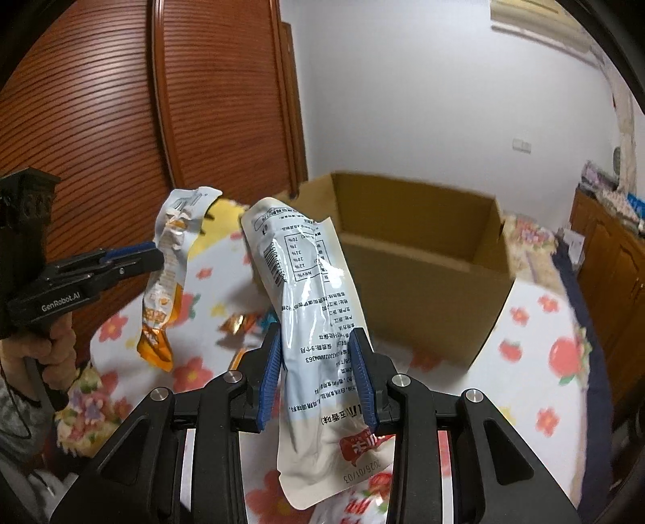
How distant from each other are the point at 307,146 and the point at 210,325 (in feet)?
7.444

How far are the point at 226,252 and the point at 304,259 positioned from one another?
15.73 inches

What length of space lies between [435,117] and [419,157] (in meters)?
0.373

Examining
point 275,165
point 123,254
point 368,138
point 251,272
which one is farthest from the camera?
point 368,138

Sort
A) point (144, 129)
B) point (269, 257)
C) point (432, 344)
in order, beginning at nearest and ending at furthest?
point (269, 257), point (432, 344), point (144, 129)

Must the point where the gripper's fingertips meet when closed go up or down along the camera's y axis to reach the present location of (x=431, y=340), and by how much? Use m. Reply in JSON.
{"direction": "down", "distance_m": 0.038}

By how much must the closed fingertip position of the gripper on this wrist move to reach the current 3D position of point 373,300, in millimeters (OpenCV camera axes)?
(55, -3, 111)

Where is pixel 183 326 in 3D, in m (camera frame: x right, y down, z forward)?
(-0.188, 0.085, 0.308)

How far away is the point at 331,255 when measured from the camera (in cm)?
12.4

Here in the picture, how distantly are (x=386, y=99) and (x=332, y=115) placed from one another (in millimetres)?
522

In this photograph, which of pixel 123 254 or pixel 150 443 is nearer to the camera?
pixel 150 443

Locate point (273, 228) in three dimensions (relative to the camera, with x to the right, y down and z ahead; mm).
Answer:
(-21, -19, 121)

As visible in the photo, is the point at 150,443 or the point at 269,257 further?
the point at 269,257

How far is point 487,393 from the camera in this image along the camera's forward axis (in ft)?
0.606

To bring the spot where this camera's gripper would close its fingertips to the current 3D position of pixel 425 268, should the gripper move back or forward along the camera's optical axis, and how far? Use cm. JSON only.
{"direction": "forward", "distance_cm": 5.7}

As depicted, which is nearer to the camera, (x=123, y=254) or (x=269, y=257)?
(x=269, y=257)

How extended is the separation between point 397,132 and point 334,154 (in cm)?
63.7

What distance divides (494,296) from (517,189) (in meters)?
2.033

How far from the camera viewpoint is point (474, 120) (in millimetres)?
1342

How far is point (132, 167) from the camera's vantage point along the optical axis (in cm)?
60.7

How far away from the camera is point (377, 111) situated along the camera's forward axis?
5.588 ft

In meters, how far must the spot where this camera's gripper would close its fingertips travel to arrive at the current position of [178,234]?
0.134

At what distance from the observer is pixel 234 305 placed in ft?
1.117

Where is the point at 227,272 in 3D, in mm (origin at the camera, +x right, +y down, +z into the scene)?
(-154, 10, 415)

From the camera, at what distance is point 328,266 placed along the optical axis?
120mm

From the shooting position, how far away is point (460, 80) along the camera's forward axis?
3.975ft

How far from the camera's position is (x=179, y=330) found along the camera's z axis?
0.990 feet
